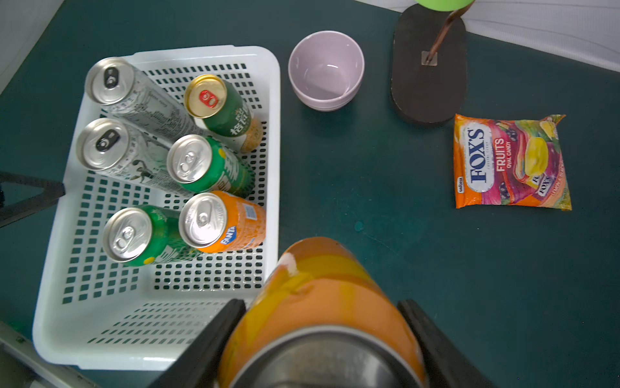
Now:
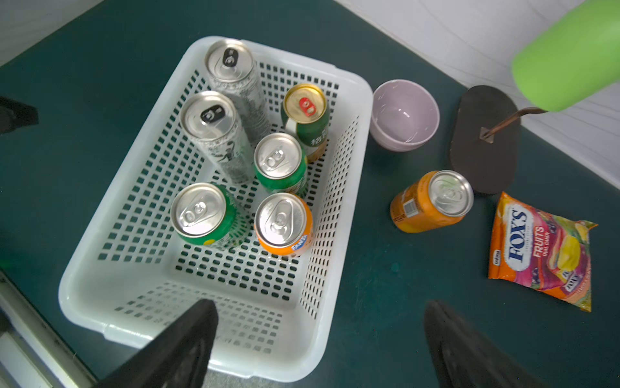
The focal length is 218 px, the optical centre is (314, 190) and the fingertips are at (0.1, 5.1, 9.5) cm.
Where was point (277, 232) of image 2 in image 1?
[204, 232]
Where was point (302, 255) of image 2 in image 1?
[263, 242]
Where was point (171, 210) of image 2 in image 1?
[104, 242]
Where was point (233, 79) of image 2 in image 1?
[119, 98]
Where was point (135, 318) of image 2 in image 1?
[107, 344]
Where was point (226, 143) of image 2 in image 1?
[131, 164]
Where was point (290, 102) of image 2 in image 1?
[191, 100]
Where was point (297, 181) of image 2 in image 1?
[219, 176]
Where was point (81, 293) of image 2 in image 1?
[54, 336]
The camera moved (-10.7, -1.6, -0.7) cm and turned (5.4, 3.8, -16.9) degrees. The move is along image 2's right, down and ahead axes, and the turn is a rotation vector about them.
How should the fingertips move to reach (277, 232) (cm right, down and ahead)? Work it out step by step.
In image 1: (204, 232)
Lens distortion: small
Without the rotation = (204, 232) rotated by (-5.4, -3.8, 16.9) degrees = (172, 217)
Shift in x = 172 − 277 = -105 px
Pixels from centre = 172 − 314 = -142 px
Depth = (focal length × move right − pixels from centre × move ahead) / shift = (218 × (-10.7) − (-142) × (-0.7)) / (-105) = (-2332.6 − 99.4) / (-105) = -2432 / (-105) = 23.2 cm
Right of the camera ≈ -4.0 cm
Down from the camera ≈ 4.2 cm
From the fingertips = (right, down, depth) − fingertips = (-4.0, 4.2, 23.2) − (0.1, 5.1, 9.5) = (-4.1, -0.9, 13.7) cm
Would closing now pinch that exact spot? no
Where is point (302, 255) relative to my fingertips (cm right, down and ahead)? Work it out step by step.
In image 1: (263, 242)
Lens distortion: small
Without the rotation = (263, 242) rotated by (-5.4, -3.8, 16.9) degrees = (230, 245)
Shift in x = 230 − 302 = -72 px
Pixels from centre = 230 − 314 = -84 px
Depth = (focal length × move right − pixels from centre × move ahead) / shift = (218 × (-10.7) − (-84) × (-0.7)) / (-72) = (-2332.6 − 58.8) / (-72) = -2391.4 / (-72) = 33.2 cm
Right of the camera ≈ -1.9 cm
Down from the camera ≈ 9.2 cm
From the fingertips = (right, down, depth) − fingertips = (-1.9, 9.2, 33.2) − (0.1, 5.1, 9.5) = (-2.0, 4.1, 23.7) cm
Would closing now pinch that exact spot? no
